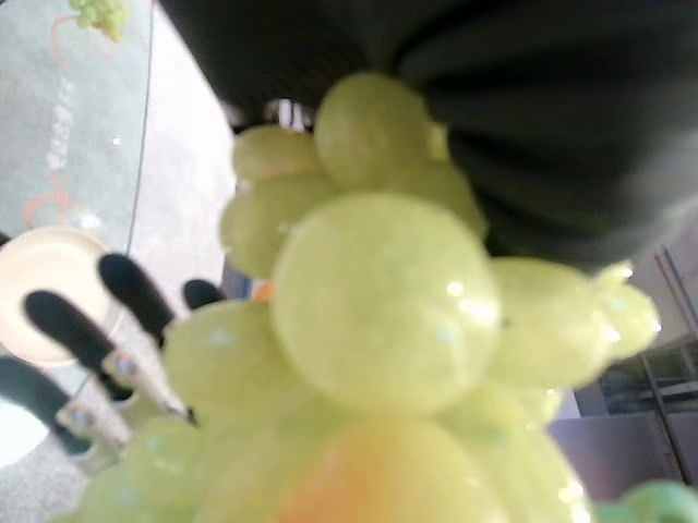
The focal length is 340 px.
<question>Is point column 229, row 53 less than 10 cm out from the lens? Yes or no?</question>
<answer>Yes</answer>
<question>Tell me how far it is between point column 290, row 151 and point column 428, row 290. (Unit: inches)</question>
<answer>About 1.8 in</answer>
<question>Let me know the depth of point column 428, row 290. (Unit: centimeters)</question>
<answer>About 4.9 cm</answer>
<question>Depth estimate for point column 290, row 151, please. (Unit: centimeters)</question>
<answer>About 7.3 cm</answer>
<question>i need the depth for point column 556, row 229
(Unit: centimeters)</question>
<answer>About 5.5 cm</answer>
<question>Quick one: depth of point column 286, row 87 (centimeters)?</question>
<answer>About 6.9 cm</answer>
